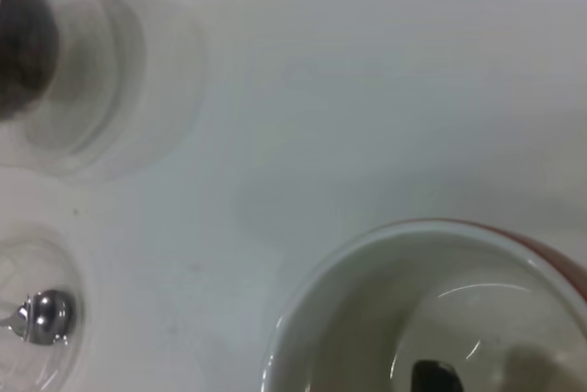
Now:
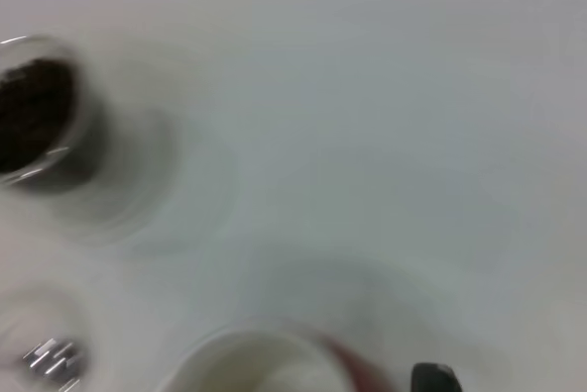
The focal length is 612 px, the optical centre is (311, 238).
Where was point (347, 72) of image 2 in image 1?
out of view
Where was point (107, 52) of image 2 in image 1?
out of view
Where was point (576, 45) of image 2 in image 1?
out of view
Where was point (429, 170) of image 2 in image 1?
out of view
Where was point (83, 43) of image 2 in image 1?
out of view
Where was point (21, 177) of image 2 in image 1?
out of view
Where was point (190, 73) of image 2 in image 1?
out of view
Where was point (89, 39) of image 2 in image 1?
out of view
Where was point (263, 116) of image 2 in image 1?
out of view
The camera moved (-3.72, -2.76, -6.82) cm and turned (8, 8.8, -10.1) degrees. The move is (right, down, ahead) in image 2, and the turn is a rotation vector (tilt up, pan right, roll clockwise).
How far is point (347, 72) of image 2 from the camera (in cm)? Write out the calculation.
Match in image 1: out of view, so can't triangulate
Estimated depth ≈ 32.5 cm
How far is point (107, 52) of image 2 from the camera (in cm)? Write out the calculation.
Match in image 1: out of view, so can't triangulate
Estimated depth ≈ 38.6 cm
